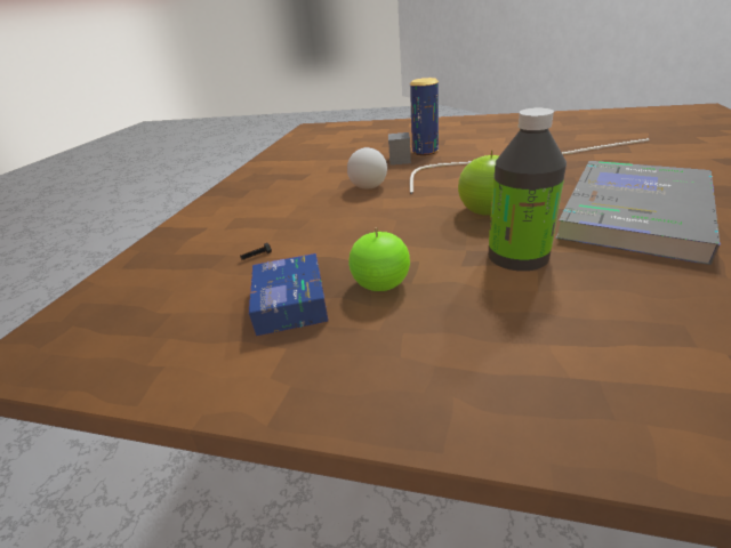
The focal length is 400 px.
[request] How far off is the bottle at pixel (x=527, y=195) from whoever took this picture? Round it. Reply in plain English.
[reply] The camera is separated from the bottle at pixel (x=527, y=195) by 39 cm.
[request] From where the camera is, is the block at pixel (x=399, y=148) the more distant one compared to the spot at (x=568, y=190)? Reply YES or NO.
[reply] YES.
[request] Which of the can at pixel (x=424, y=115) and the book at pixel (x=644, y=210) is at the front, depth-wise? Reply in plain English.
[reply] Comparing how far the can at pixel (x=424, y=115) and the book at pixel (x=644, y=210) are from the camera, the nearer is the book.
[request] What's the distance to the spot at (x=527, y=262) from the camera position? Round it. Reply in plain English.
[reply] From the lens, the spot at (x=527, y=262) is about 43 cm away.
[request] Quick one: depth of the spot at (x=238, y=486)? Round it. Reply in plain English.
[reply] The camera is separated from the spot at (x=238, y=486) by 106 cm.
